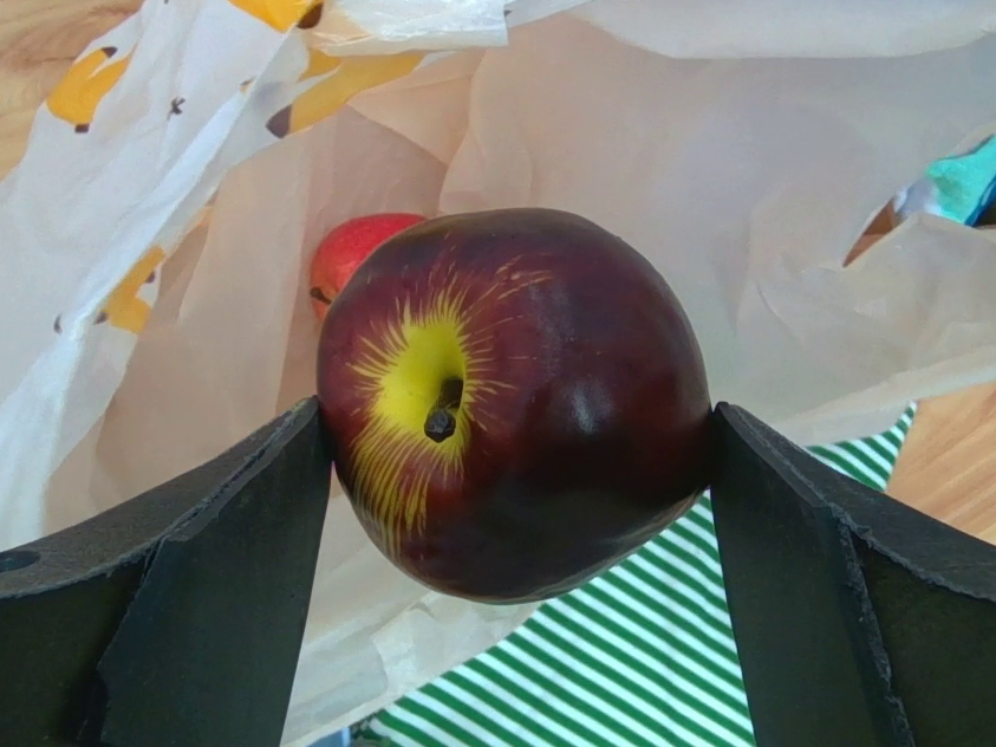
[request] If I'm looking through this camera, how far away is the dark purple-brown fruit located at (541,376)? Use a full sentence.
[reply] The dark purple-brown fruit located at (541,376) lies at roughly 12.0 cm from the camera.
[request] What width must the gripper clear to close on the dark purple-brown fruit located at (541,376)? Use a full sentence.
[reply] The width of the dark purple-brown fruit located at (541,376) is 6.7 cm.
